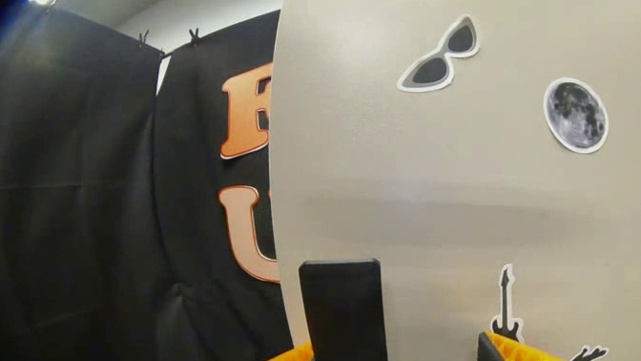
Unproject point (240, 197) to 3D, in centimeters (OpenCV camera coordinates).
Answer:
(-22.4, 4.8, 85.2)

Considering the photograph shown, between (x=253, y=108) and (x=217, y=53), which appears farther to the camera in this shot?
(x=217, y=53)

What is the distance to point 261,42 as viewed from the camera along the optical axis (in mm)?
913

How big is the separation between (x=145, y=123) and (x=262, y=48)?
0.505 meters

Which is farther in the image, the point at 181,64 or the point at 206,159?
the point at 181,64

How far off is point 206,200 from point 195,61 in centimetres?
59.6

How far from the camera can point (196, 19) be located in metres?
1.141

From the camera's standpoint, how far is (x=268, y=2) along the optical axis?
975mm

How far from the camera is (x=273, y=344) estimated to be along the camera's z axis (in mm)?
800

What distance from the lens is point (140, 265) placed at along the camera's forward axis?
832 millimetres

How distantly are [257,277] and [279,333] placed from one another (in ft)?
0.645

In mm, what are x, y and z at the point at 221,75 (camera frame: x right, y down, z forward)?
(-346, -393, 954)

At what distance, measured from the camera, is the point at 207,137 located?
933mm

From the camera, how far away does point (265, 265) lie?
0.806 m

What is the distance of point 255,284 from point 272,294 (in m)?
0.062

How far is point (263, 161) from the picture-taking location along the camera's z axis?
826 mm

